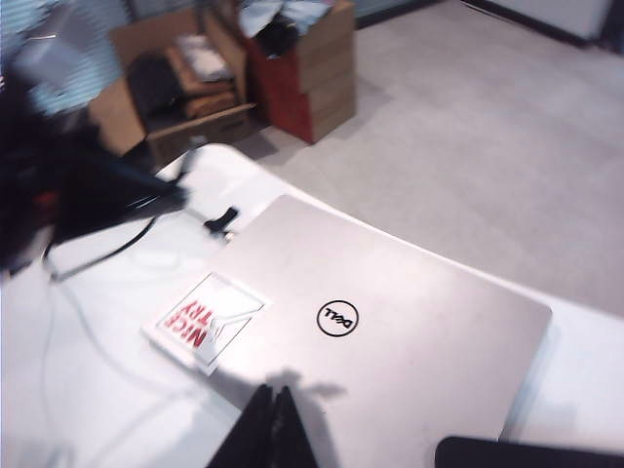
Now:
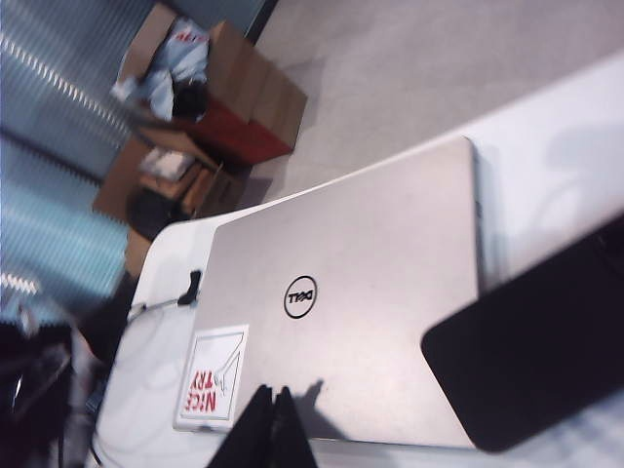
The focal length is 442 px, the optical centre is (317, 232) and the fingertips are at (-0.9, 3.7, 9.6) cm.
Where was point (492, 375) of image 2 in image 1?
out of view
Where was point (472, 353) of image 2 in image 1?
out of view
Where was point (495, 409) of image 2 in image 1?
out of view
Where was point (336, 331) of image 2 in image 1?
[359, 373]
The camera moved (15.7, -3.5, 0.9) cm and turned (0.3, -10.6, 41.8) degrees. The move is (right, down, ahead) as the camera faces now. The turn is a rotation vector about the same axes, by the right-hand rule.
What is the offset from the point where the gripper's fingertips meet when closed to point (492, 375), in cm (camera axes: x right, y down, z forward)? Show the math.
In image 1: out of view, so can't triangulate
Depth ≈ 25.7 cm
Right of the camera = (x − centre x) × depth ÷ focal length = (492 − 317) × 25.7 ÷ 442 = 10.2 cm
Down from the camera = (y − centre y) × depth ÷ focal length = (375 − 232) × 25.7 ÷ 442 = 8.3 cm
From the fingertips = (right, down, depth) − fingertips = (10.2, 8.3, 25.7) − (-0.9, 3.7, 9.6) = (11.1, 4.6, 16.1) cm
Would the fingertips close on that exact spot? no
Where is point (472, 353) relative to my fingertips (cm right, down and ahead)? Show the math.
In image 1: out of view, so can't triangulate
Depth ≈ 26.8 cm
Right of the camera = (x − centre x) × depth ÷ focal length = (472 − 317) × 26.8 ÷ 442 = 9.4 cm
Down from the camera = (y − centre y) × depth ÷ focal length = (353 − 232) × 26.8 ÷ 442 = 7.3 cm
From the fingertips = (right, down, depth) − fingertips = (9.4, 7.3, 26.8) − (-0.9, 3.7, 9.6) = (10.3, 3.6, 17.2) cm
Would the fingertips close on that exact spot? no
